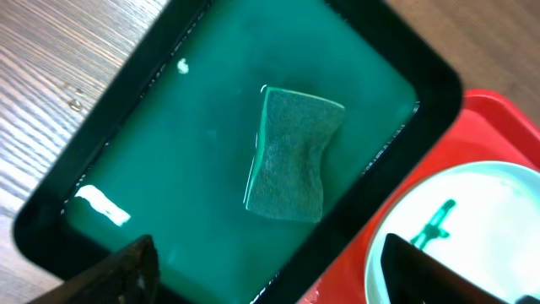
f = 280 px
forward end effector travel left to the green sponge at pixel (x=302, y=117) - 12.9 centimeters
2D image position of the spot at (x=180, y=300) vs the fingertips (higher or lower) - lower
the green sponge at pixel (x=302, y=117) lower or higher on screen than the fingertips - higher
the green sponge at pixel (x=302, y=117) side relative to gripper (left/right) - right
